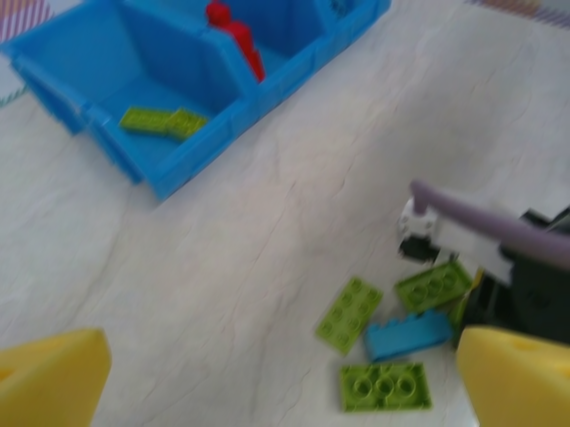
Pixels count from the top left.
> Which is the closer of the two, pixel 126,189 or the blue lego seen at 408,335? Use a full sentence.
In the depth comparison of pixel 126,189 and the blue lego seen at 408,335, the closer one is the blue lego seen at 408,335.
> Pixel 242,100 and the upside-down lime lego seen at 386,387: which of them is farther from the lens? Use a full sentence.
Checking pixel 242,100 against the upside-down lime lego seen at 386,387, the farther from the camera turns out to be pixel 242,100.
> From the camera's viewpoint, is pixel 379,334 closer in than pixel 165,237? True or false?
true
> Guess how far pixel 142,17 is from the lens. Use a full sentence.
Pixel 142,17 sits 41.1 cm from the camera.
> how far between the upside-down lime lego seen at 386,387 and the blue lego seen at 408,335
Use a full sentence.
The distance separating the upside-down lime lego seen at 386,387 and the blue lego seen at 408,335 is roughly 4.3 cm.
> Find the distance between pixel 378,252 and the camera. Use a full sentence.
The camera sees pixel 378,252 at a depth of 34.0 cm.
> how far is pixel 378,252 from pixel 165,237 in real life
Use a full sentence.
The distance separating pixel 165,237 and pixel 378,252 is roughly 21.6 cm.
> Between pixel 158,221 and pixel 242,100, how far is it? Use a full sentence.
Between pixel 242,100 and pixel 158,221, the distance is 16.1 cm.
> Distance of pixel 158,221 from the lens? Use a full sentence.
The camera is separated from pixel 158,221 by 37.4 cm.
